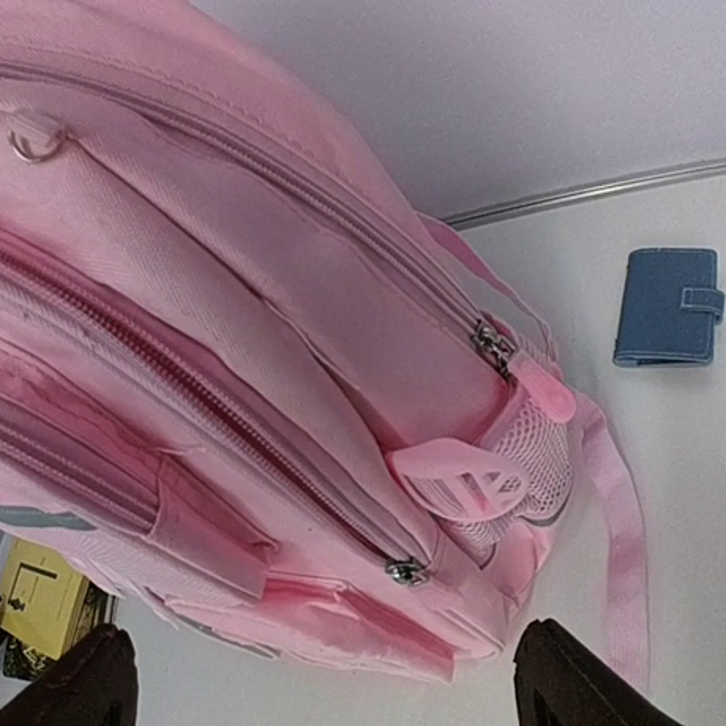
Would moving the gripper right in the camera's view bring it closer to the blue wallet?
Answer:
Yes.
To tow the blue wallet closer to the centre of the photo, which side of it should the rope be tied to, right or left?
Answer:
Left.
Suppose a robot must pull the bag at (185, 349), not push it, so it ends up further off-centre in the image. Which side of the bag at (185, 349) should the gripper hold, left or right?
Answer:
Left.
